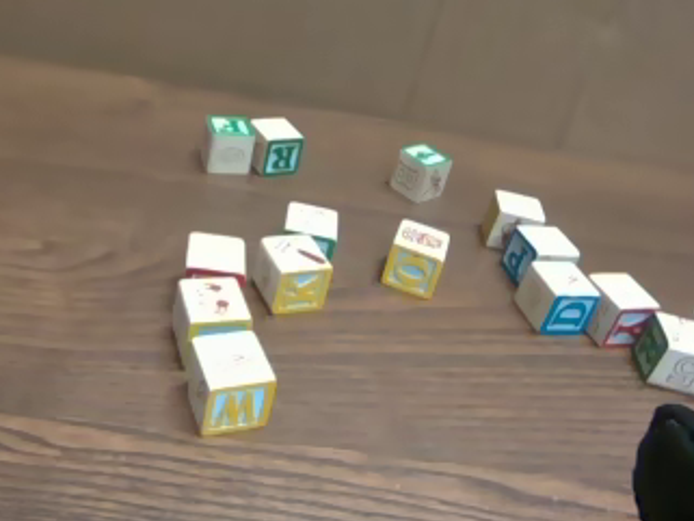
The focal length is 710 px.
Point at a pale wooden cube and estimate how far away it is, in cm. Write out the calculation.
Position in the image: (232, 383)
Opposite edges: (226, 333), (237, 432)
Size in the image = √((237 - 226)² + (432 - 333)²) = 100 px
Actual size ≈ 4.2 cm
Distance = focal length × actual size / size in the image = 710 × 4.2 / 100 = 29.8 cm
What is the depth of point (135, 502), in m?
0.265
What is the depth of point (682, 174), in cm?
64.2
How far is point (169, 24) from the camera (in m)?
0.606
